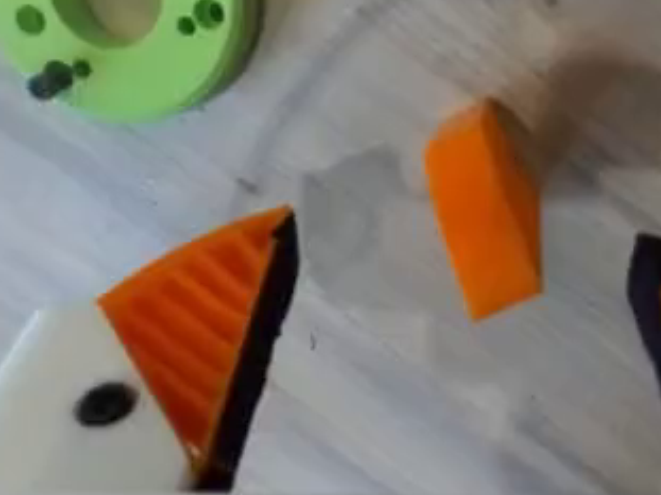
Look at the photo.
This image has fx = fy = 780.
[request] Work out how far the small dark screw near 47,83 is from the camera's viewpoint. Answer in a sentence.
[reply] By my estimate, the small dark screw near 47,83 is 262 millimeters from the camera.
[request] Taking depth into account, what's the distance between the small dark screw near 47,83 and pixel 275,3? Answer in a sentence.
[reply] Going straight from the small dark screw near 47,83 to pixel 275,3 covers 76 millimeters.
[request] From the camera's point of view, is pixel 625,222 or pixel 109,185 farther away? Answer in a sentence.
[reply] In terms of distance to the camera, between pixel 109,185 and pixel 625,222 the larger belongs to pixel 109,185.
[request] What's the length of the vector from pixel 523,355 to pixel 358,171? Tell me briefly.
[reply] Between pixel 523,355 and pixel 358,171, the distance is 93 millimeters.
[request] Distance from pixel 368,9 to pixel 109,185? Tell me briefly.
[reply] Straight-line distance, pixel 109,185 to pixel 368,9: 118 millimeters.
